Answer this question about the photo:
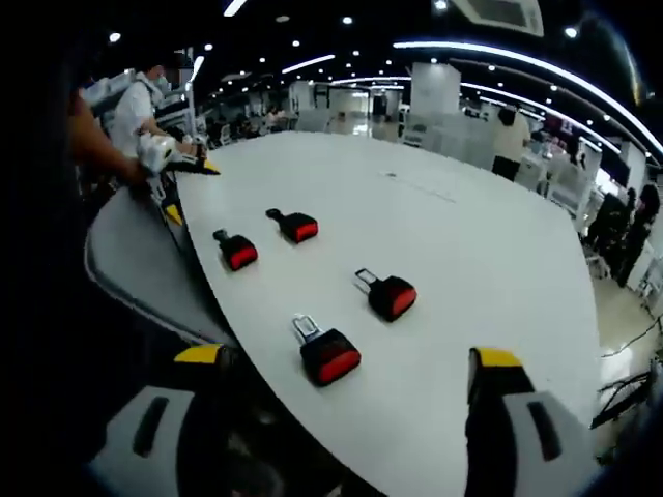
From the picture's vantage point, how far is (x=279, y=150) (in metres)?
1.011

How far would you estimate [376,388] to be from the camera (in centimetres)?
19.0

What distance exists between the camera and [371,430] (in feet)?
0.509

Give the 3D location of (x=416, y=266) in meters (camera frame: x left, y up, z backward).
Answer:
(-0.125, -0.018, -0.334)

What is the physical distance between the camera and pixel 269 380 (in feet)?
0.635

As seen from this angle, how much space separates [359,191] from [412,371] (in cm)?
46.9

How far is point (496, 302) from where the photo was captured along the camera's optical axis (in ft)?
0.885

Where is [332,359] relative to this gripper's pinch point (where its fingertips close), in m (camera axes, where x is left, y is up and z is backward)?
(0.010, -0.035, -0.063)

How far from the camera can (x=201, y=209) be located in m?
0.501

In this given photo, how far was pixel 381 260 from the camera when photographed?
1.131ft

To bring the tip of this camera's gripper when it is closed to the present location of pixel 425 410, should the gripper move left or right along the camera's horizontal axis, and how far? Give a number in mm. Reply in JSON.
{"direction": "right", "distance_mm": 83}

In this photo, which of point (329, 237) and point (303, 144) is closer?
point (329, 237)

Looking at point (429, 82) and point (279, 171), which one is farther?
point (429, 82)

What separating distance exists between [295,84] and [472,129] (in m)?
4.601

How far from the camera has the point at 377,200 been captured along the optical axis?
523 millimetres

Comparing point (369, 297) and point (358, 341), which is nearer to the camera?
point (358, 341)

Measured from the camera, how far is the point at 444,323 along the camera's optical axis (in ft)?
0.818

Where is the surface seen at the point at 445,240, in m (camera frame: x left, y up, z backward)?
(-0.211, 0.029, -0.393)

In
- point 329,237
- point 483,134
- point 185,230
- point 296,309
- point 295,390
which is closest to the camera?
point 295,390

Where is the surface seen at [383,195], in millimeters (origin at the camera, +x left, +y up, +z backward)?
(-119, 158, -550)

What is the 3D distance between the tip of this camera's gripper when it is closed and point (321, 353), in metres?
0.077

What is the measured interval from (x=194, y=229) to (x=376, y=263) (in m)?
0.404

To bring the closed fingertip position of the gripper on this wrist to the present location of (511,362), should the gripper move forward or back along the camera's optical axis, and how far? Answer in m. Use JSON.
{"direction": "back", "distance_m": 0.063}

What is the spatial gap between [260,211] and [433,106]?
462.6 cm

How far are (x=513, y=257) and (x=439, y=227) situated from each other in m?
0.183

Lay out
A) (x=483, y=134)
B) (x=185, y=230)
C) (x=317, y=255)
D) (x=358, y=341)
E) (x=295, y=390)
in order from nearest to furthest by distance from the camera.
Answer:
(x=295, y=390)
(x=358, y=341)
(x=317, y=255)
(x=185, y=230)
(x=483, y=134)

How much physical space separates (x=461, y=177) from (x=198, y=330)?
0.951 metres
